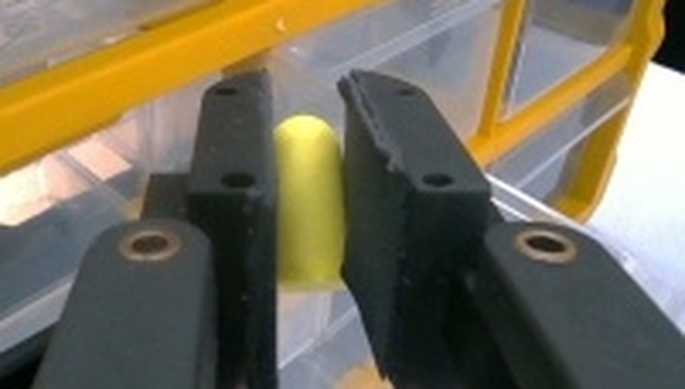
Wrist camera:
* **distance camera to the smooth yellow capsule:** 4.2 in.
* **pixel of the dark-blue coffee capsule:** Not found.
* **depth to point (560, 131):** 13.5 in.
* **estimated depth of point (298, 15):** 7.0 in.
